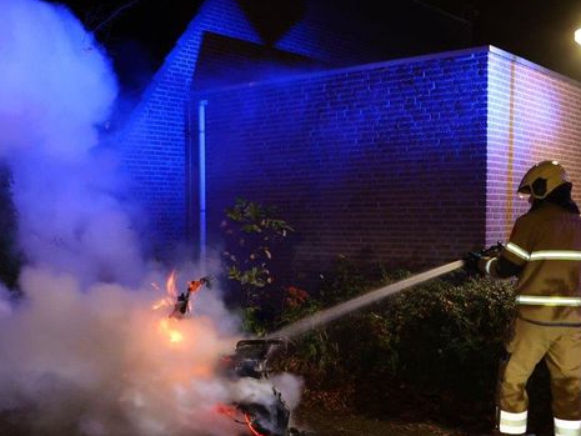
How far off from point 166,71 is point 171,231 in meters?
2.36

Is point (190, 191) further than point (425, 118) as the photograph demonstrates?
Yes

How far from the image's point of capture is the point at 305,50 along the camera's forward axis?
13.1m

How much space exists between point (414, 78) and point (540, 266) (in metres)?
4.13

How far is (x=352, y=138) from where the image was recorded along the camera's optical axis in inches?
352

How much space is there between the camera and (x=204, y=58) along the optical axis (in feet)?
35.1

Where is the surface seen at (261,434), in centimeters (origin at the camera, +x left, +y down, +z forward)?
(20, 153, 481)

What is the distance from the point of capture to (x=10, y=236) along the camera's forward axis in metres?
6.14

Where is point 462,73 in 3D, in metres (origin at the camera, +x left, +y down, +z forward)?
(-1.98, -1.68, 8.18)

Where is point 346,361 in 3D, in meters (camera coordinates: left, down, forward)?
(-0.54, 1.38, 6.63)

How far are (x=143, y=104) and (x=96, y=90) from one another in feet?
8.12

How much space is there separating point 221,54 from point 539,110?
483 cm

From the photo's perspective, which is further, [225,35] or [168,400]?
[225,35]

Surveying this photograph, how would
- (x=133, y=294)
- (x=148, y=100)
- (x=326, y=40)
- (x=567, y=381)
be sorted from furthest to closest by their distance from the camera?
(x=326, y=40) → (x=148, y=100) → (x=133, y=294) → (x=567, y=381)

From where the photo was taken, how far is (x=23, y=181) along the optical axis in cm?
624

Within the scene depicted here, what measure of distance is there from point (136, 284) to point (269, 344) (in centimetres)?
259

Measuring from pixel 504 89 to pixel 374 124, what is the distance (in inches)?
61.3

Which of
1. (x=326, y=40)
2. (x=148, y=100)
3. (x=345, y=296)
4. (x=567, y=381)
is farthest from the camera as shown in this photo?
(x=326, y=40)

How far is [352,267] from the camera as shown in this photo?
29.2 feet

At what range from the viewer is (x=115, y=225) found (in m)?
7.55

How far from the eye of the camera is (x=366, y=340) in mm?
6600

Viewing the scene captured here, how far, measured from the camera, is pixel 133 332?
19.6ft
